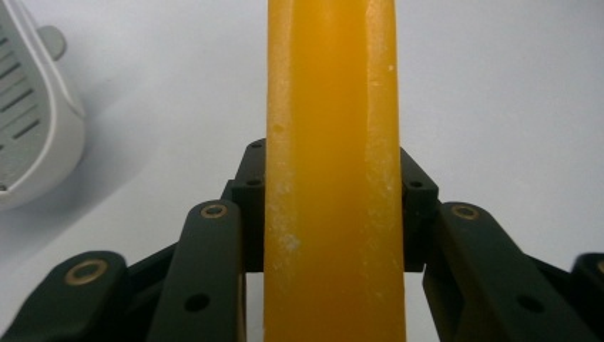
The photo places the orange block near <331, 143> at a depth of 74 millimetres.
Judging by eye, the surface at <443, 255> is 74 millimetres from the camera.
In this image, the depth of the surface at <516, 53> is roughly 240 millimetres.
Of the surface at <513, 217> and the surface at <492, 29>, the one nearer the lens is the surface at <513, 217>.
